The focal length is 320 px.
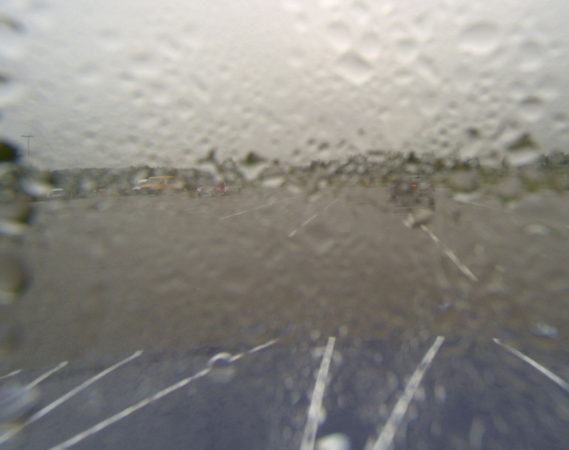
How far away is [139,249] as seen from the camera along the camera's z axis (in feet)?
28.2

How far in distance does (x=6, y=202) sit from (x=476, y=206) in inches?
1327

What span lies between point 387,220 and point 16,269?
937cm

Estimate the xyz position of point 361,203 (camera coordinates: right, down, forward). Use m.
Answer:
(4.45, -1.17, 17.66)

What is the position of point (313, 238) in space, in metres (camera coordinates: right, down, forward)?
(0.84, 0.35, 8.60)

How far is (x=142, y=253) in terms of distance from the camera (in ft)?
26.9

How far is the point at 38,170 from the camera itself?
49474 mm

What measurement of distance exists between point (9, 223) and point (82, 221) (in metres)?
3.14

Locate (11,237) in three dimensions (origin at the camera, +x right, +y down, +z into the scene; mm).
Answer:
(-8367, 274, 11753)

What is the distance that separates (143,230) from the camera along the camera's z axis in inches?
465

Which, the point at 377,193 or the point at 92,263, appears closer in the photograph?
the point at 92,263

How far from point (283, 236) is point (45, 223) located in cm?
1122

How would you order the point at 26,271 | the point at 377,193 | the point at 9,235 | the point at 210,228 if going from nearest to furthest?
the point at 26,271
the point at 210,228
the point at 9,235
the point at 377,193

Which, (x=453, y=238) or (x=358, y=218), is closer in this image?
(x=453, y=238)

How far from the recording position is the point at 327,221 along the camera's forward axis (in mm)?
11341

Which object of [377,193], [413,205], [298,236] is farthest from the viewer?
[377,193]

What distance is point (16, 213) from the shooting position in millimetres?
20411

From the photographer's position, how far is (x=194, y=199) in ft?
87.7

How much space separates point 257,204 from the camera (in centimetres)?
2000

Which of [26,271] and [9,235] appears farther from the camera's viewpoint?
[9,235]

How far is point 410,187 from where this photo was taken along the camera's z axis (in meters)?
16.9

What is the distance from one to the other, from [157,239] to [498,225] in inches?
389

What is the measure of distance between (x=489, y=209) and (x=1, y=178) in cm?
3497
